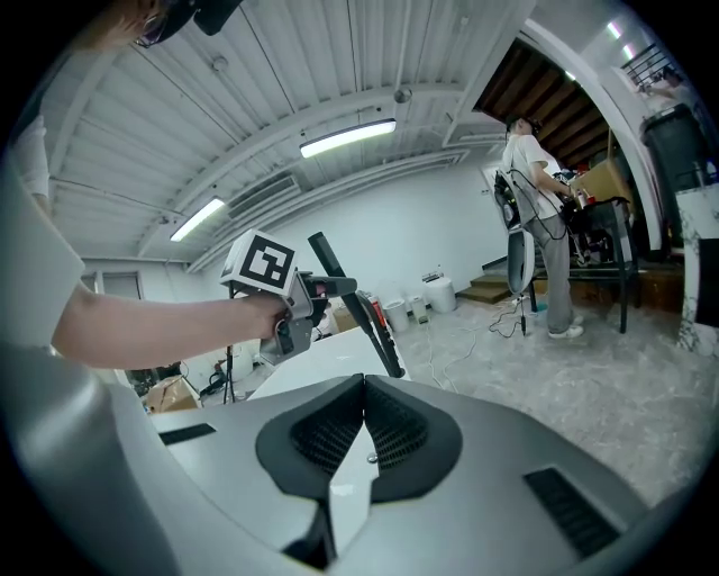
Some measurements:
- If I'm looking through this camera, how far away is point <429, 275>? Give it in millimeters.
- Looks like 4131 millimeters.
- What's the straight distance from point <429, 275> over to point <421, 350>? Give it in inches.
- Close to 88.6 inches.
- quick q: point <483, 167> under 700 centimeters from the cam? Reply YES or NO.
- YES
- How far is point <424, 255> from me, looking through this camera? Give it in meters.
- Maybe 4.138 meters.
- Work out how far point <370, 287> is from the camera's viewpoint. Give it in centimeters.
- 416.6 centimeters.
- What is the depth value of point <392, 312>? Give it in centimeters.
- That's 346.2 centimeters.
